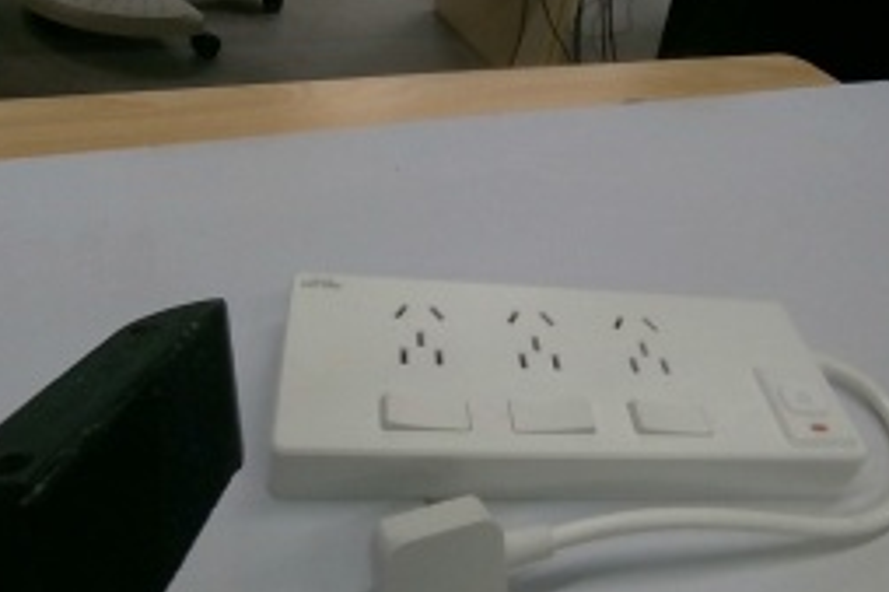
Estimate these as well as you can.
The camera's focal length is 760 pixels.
The white plastic power strip, length end to end?
1. 32.0 centimeters
2. 20.5 centimeters
3. 8.5 centimeters
4. 13.2 centimeters
=> 2. 20.5 centimeters
How far from the camera would you say the white plastic power strip is?
1. 26.4 centimeters
2. 39.6 centimeters
=> 1. 26.4 centimeters
